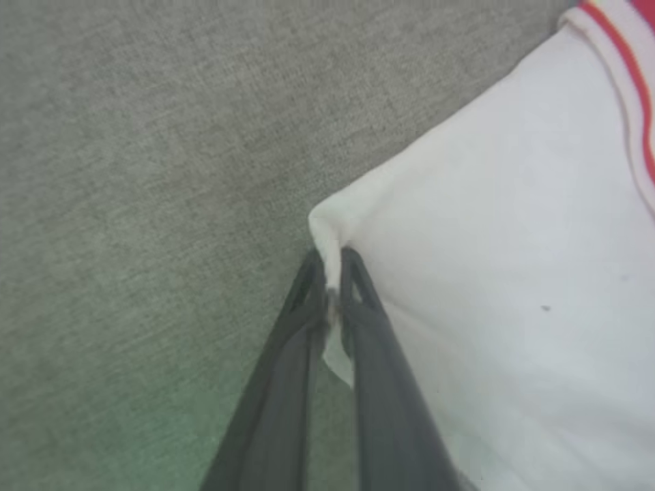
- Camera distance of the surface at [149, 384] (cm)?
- approximately 9.2 cm
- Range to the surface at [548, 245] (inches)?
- approximately 3.8 in
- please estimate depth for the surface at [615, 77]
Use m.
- approximately 0.095 m
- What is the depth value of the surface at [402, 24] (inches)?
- approximately 3.7 in
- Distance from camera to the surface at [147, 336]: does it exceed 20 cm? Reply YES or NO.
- NO
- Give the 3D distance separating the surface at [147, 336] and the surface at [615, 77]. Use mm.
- approximately 159 mm
